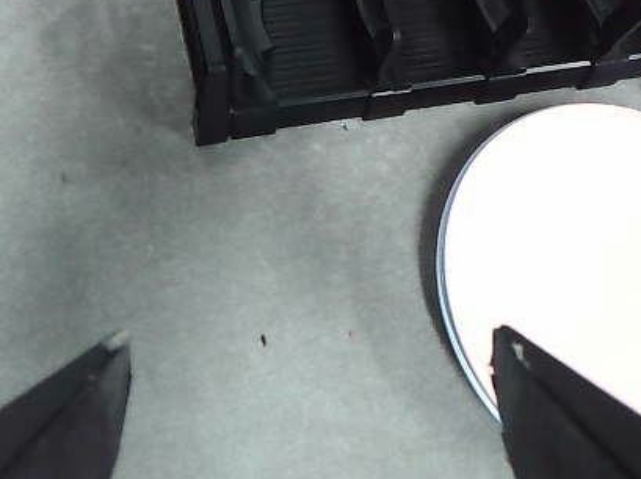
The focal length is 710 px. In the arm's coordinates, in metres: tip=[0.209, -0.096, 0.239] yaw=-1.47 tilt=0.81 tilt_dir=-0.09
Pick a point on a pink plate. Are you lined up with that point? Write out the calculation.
Pink plate: at (602, 234)
Spot straight below the gripper: (223, 449)
Gap right in the image ≈ 0.201 m
Gap up in the image ≈ 0.111 m
Image right, in the arm's axes = (cos(yaw), sin(yaw)) = (cos(-1.47), sin(-1.47)) = (0.101, -0.995)
Image up, in the arm's axes = (-sin(yaw), cos(yaw)) = (0.995, 0.101)
Move = gap right × image right + gap up × image up = 0.201 × (0.101, -0.995) + 0.111 × (0.995, 0.101) = (0.131, -0.189) m
Goal = tip + move = (0.209, -0.096) + (0.131, -0.189) = (0.340, -0.285) m
Length of the move = √(0.131² + (-0.189)²) = 0.230 m
Lined up (within 0.02 m)? 0.230 ≥ 0.02, so no
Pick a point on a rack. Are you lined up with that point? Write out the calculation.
Rack: at (351, 16)
Spot straight below the gripper: (223, 449)
Gap right in the image ≈ 0.059 m
Gap up in the image ≈ 0.227 m
Image right, in the arm's axes = (cos(yaw), sin(yaw)) = (cos(-1.47), sin(-1.47)) = (0.101, -0.995)
Image up, in the arm's axes = (-sin(yaw), cos(yaw)) = (0.995, 0.101)
Move = gap right × image right + gap up × image up = 0.059 × (0.101, -0.995) + 0.227 × (0.995, 0.101) = (0.232, -0.036) m
Goal = tip + move = (0.209, -0.096) + (0.232, -0.036) = (0.441, -0.132) m
Length of the move = √(0.232² + (-0.036)²) = 0.235 m
Lined up (within 0.02 m)? 0.235 ≥ 0.02, so no
